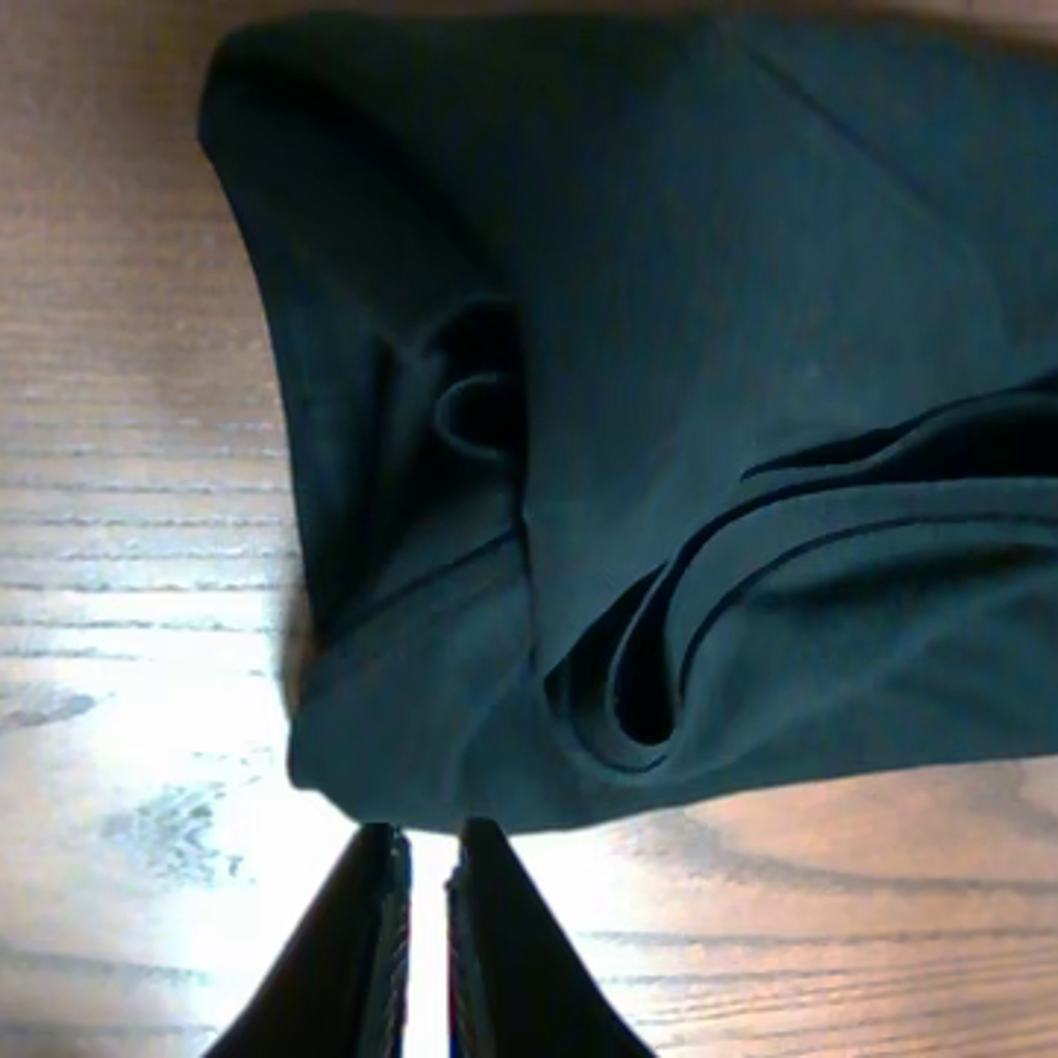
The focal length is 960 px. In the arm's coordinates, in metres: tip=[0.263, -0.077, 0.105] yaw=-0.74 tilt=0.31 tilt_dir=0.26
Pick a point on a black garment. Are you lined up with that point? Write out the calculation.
Black garment: pixel (809, 321)
Where the gripper would land: (315, 589)
Error right in the picture: about 0.088 m
Error up in the picture: about 0.056 m
Picture right, in the arm's axes = (cos(yaw), sin(yaw)) = (cos(-0.74), sin(-0.74)) = (0.738, -0.674)
Picture up, in the arm's axes = (-sin(yaw), cos(yaw)) = (0.674, 0.738)
Move = error right * picture right + error up * picture up = 0.088 * (0.738, -0.674) + 0.056 * (0.674, 0.738) = (0.103, -0.018) m
Target = tip + move = (0.263, -0.077) + (0.103, -0.018) = (0.366, -0.095) m
Length of the move = sqrt(0.103^2 + (-0.018)^2) = 0.105 m
Lined up (within 0.02 m)? 0.105 >= 0.02, so no
